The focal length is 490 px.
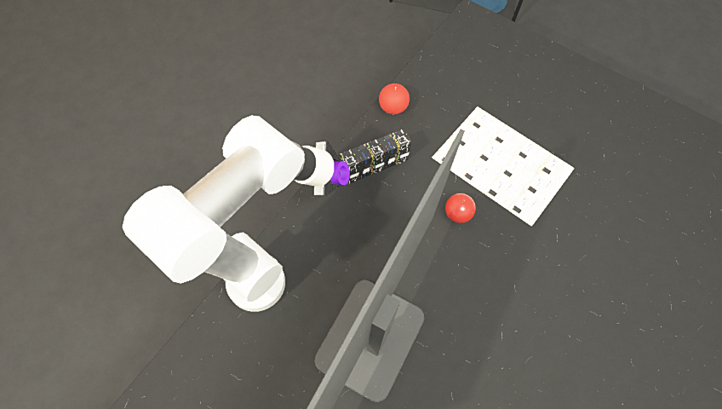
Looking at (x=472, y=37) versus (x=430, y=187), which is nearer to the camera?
(x=430, y=187)

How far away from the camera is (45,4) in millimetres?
2305

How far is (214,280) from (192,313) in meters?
0.689

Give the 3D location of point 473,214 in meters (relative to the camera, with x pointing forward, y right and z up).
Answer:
(1.144, 0.264, -0.023)

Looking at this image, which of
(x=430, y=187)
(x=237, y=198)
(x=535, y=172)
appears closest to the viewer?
(x=430, y=187)

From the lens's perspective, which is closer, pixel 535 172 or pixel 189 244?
pixel 189 244

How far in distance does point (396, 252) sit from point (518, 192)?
65.5 cm

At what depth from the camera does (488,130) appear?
4.245 ft

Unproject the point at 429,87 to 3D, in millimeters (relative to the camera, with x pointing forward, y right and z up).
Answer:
(1353, 190, 325)

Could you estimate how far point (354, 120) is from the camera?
6.731 ft

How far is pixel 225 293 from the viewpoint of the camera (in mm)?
1092

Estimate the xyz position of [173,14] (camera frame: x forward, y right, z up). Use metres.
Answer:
(2.292, -0.882, 0.890)

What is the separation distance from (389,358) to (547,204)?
54.5 centimetres

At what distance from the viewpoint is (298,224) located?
1167 millimetres

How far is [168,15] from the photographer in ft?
7.510

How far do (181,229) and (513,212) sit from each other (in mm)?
814

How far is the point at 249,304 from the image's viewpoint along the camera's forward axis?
1.047 metres

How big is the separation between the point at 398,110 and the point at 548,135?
1.333 ft

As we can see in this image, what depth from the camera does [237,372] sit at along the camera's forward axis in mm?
1019

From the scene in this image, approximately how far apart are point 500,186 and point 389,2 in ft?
4.856

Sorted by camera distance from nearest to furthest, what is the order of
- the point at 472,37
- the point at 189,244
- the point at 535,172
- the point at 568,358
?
the point at 189,244 < the point at 568,358 < the point at 535,172 < the point at 472,37

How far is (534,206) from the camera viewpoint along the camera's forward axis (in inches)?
47.22

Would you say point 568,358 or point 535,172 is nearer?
point 568,358
